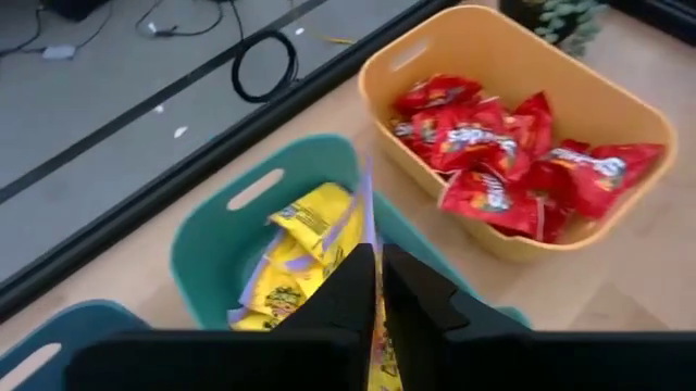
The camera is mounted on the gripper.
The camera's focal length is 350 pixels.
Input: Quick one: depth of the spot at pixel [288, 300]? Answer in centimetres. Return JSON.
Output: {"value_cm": 23.3}
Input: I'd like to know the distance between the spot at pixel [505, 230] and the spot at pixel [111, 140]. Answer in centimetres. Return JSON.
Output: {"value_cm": 165.8}
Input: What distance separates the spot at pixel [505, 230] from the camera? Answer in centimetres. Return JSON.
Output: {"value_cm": 24.1}
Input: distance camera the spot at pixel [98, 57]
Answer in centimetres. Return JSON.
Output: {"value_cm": 168.4}
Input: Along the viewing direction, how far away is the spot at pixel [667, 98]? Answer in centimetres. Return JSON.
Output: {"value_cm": 34.1}
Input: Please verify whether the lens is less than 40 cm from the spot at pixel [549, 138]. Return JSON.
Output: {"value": true}
